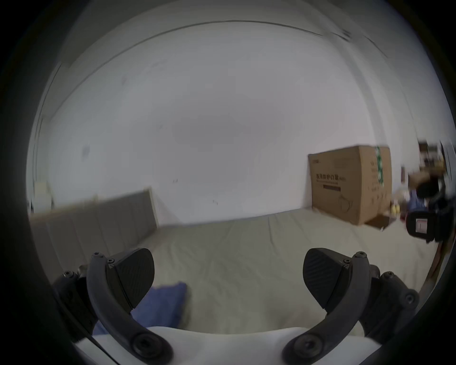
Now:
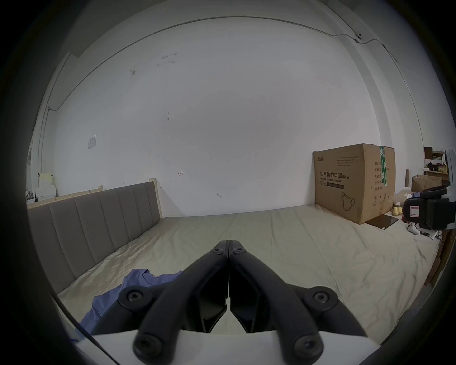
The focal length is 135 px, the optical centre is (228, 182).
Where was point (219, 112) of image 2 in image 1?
[213, 117]
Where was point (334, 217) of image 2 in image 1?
[332, 219]
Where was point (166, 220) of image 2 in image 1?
[162, 228]
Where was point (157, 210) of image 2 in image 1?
[153, 218]
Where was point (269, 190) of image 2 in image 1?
[265, 195]
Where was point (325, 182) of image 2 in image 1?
[321, 184]
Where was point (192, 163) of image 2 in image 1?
[187, 170]
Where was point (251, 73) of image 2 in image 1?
[245, 77]
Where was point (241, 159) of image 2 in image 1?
[237, 164]
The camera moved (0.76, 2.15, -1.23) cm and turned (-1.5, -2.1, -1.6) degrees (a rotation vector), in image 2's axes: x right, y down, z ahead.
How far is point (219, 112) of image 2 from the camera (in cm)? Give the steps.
Match in image 1: (213, 117)
Lens distortion: too large to triangulate
Estimated depth ≈ 109.2 cm
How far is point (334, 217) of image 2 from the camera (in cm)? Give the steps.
Match in image 1: (332, 219)
Lens distortion: too large to triangulate
Estimated depth ≈ 73.8 cm
